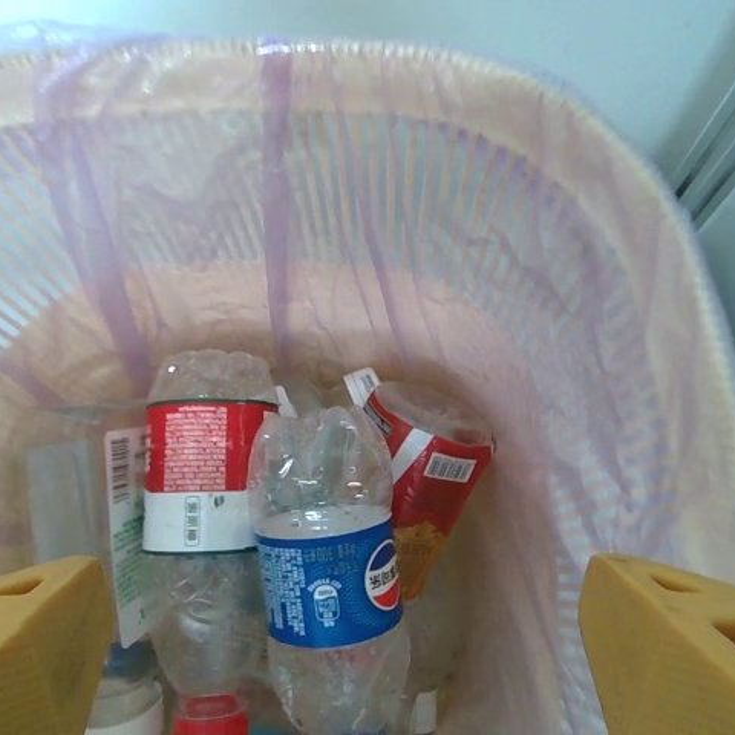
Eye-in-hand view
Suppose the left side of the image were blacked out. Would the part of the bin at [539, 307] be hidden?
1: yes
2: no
2
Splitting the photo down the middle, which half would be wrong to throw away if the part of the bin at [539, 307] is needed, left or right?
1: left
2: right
2
